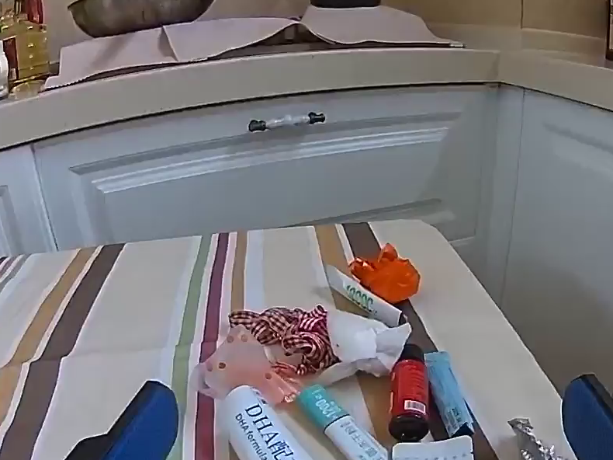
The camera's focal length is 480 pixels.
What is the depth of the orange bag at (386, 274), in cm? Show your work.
Actual size ≈ 4.4 cm
Opposite edges: (371, 260), (411, 296)
Size in pixels = √((411 − 371)² + (296 − 260)²) = 54 px
Depth = focal length × actual size / size in pixels = 480 × 4.4 / 54 = 39.1 cm
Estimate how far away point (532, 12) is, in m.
0.87
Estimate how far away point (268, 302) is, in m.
0.40
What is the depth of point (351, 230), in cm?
52.8
